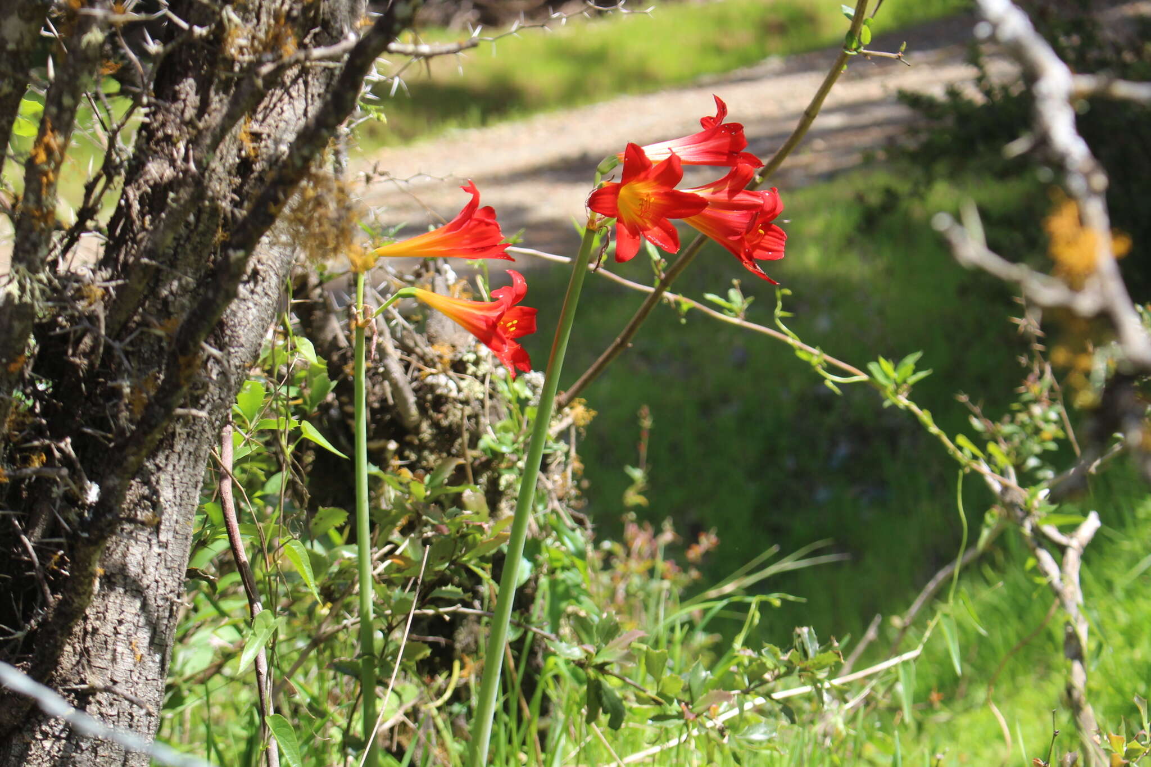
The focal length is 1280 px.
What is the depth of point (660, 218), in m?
0.708
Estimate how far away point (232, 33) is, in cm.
69.6
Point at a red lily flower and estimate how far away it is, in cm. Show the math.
Location: (708, 144)
Opposite edges: (616, 155), (746, 139)
Size in pixels = √((746 − 616)² + (155 − 139)²) = 131 px
True size ≈ 7.5 cm
Depth = focal length × true size ÷ size in pixels = 1280 × 7.5 ÷ 131 = 73.3 cm
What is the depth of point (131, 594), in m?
0.740
